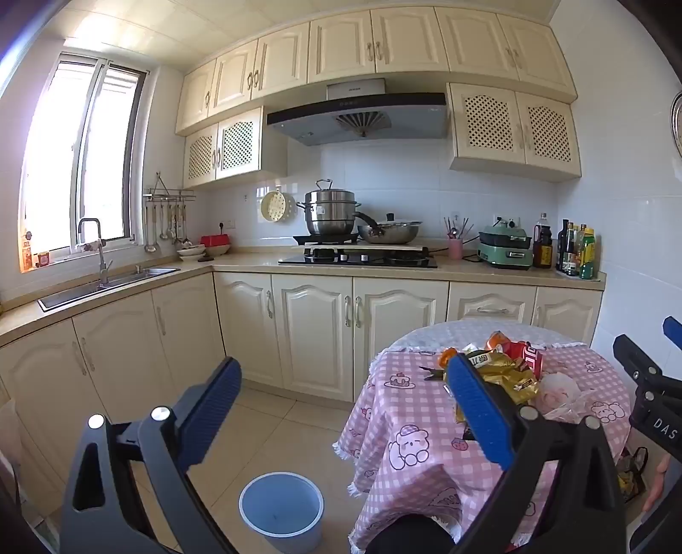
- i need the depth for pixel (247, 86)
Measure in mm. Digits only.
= 1202
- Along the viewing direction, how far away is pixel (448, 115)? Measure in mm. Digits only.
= 1071
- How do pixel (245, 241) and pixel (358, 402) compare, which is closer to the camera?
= pixel (358, 402)
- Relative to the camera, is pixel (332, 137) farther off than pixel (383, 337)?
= yes
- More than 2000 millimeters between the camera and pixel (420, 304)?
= no
